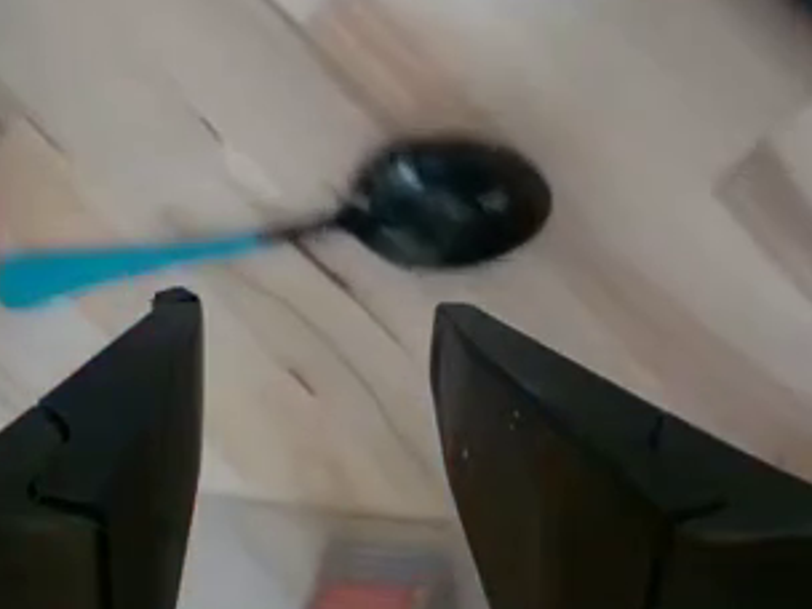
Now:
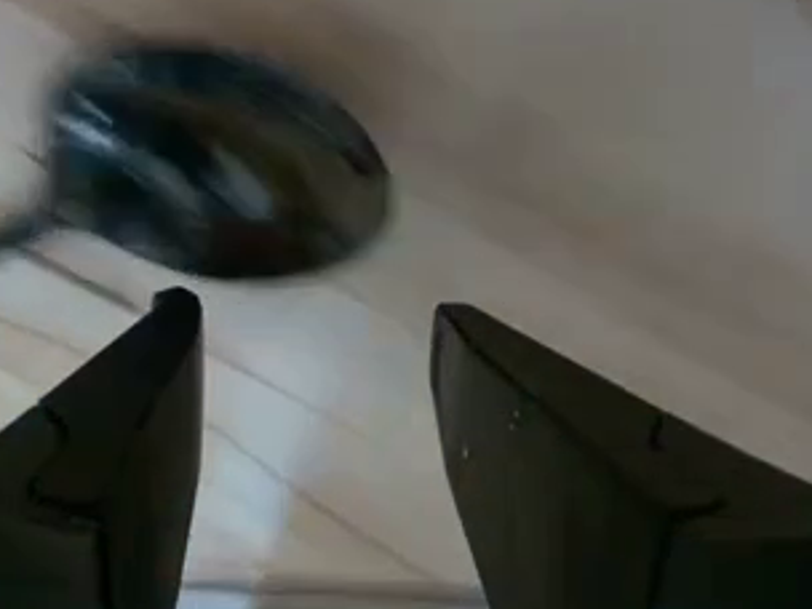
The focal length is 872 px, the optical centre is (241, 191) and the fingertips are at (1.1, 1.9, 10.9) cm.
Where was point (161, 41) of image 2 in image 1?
[432, 147]
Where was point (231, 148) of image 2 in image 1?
[466, 203]
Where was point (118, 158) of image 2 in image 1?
[416, 196]
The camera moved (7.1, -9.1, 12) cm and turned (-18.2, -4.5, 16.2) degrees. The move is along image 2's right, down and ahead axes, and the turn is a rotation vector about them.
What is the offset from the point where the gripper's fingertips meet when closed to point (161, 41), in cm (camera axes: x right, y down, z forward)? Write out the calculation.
In image 1: (432, 147)
Lens distortion: small
Without the rotation = (432, 147) rotated by (18.2, 4.5, -16.2) degrees = (460, -215)
Disparity in x = 460 − 161 = 299 px
Pixels from centre = 460 − 241 = 219 px
Depth = (focal length × move right − pixels from centre × move ahead) / disparity = (872 × 7.1 − 219 × 12) / 299 = (6191.2 − 2628) / 299 = 3563.2 / 299 = 11.9 cm
Right of the camera = (x − centre x) × depth / focal length = (161 − 241) × 11.9 / 872 = -1.1 cm
Down from the camera = (y − centre y) × depth / focal length = (41 − 191) × 11.9 / 872 = -2.0 cm
From the fingertips = (right, down, depth) − fingertips = (-1.1, -2.0, 11.9) − (1.1, 1.9, 10.9) = (-2.2, -3.9, 1.0) cm
Would closing now pinch that exact spot? no
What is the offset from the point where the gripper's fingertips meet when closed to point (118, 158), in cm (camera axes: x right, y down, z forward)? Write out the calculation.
In image 1: (416, 196)
Lens distortion: small
Without the rotation = (416, 196) rotated by (18.2, 4.5, -16.2) degrees = (454, -154)
Disparity in x = 454 − 118 = 336 px
Pixels from centre = 454 − 241 = 213 px
Depth = (focal length × move right − pixels from centre × move ahead) / disparity = (872 × 7.1 − 213 × 12) / 336 = (6191.2 − 2556) / 336 = 3635.2 / 336 = 10.8 cm
Right of the camera = (x − centre x) × depth / focal length = (118 − 241) × 10.8 / 872 = -1.5 cm
Down from the camera = (y − centre y) × depth / focal length = (158 − 191) × 10.8 / 872 = -0.4 cm
From the fingertips = (right, down, depth) − fingertips = (-1.5, -0.4, 10.8) − (1.1, 1.9, 10.9) = (-2.6, -2.3, -0.1) cm
Would closing now pinch that exact spot? no
